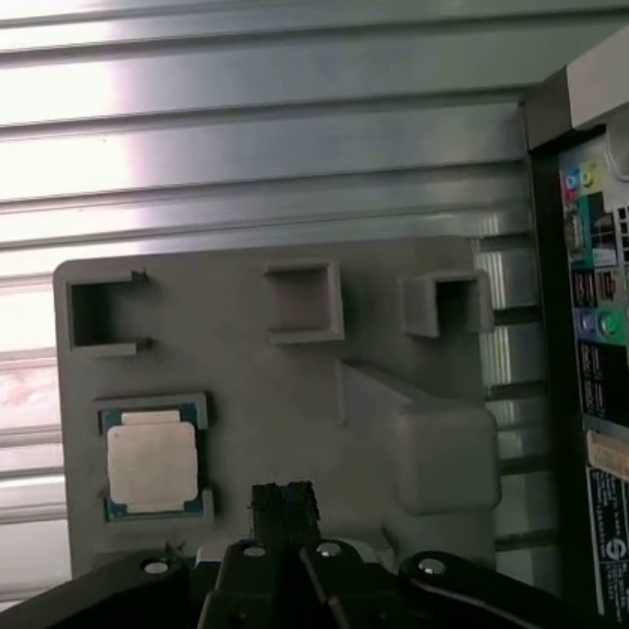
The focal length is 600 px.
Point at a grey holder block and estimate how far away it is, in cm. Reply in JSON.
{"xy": [430, 303], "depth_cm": 26.9}
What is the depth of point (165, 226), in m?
0.313
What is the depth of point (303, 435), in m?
0.304
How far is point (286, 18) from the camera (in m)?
0.316
